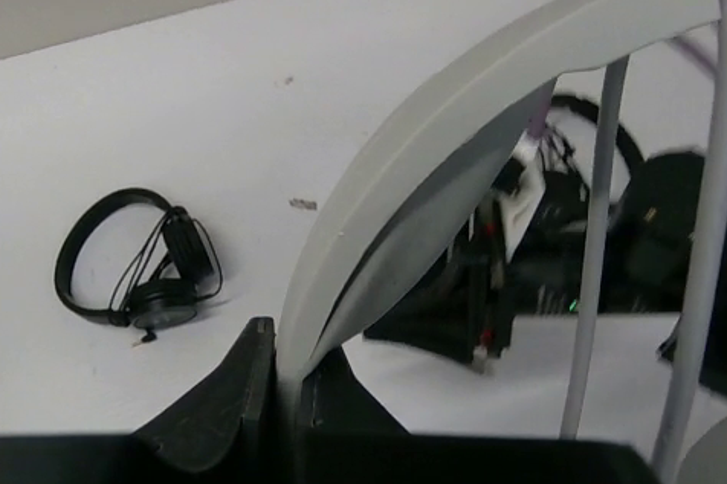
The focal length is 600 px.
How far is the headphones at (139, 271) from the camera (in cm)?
58.6
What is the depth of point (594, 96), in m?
0.70
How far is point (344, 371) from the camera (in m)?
0.11
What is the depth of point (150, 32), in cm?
75.4
